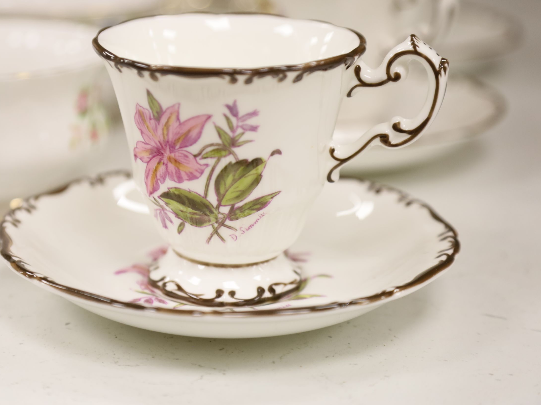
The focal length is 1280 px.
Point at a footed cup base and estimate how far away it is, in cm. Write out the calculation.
Location: (225, 281)
Edges: (148, 279), (300, 284)
Apparent span = √((300 - 148)² + (284 - 279)²) = 152 px
Physical span ≈ 4.7 cm
Depth = focal length · physical span / apparent span = 1280 · 4.7 / 152 = 39.6 cm
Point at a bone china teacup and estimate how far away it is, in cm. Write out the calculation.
Location: (244, 137)
Edges: (152, 282), (321, 22)
Apparent span = √((321 - 152)² + (282 - 22)²) = 310 px
Physical span ≈ 9.2 cm
Depth = focal length · physical span / apparent span = 1280 · 9.2 / 310 = 38.0 cm
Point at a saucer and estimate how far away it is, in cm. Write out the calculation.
Location: (327, 256)
Edges: (1, 253), (452, 260)
Apparent span = √((452 - 1)² + (260 - 253)²) = 451 px
Physical span ≈ 14.4 cm
Depth = focal length · physical span / apparent span = 1280 · 14.4 / 451 = 40.9 cm
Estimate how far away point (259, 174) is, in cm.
37.1
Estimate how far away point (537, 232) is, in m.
0.46
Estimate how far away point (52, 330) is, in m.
0.39
